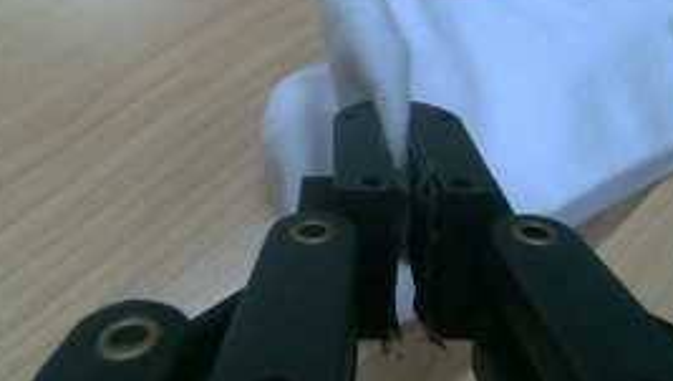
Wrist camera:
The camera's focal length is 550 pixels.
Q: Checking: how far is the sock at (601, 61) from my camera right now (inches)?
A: Around 6.7 inches.
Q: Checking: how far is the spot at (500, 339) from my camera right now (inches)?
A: Around 3.1 inches.
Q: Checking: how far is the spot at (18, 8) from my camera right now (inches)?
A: Around 8.0 inches.
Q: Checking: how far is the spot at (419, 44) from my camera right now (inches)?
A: Around 6.2 inches.
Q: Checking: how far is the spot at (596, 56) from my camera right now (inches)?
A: Around 6.7 inches.
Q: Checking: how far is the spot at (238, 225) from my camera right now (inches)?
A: Around 6.3 inches.
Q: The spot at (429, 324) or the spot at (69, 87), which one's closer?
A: The spot at (429, 324).
